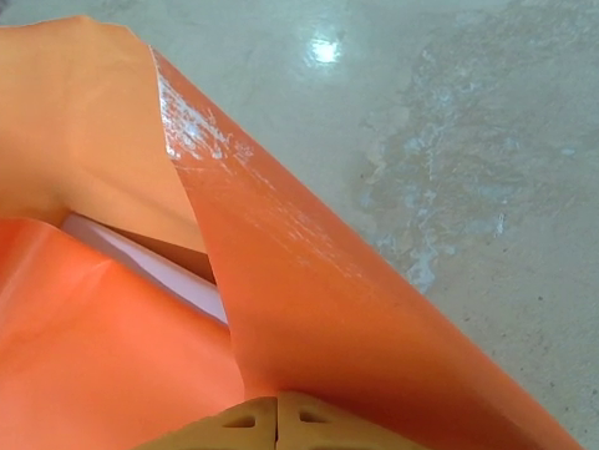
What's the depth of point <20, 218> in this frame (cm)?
Roughly 13.1 centimeters.
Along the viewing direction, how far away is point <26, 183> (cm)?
Looks like 12.3 centimeters.
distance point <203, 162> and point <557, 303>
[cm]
roughly 19.9 centimeters
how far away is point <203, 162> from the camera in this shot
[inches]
2.7 inches, roughly.
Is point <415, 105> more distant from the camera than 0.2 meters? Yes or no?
yes
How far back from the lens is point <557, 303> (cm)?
21.7 centimeters or so.
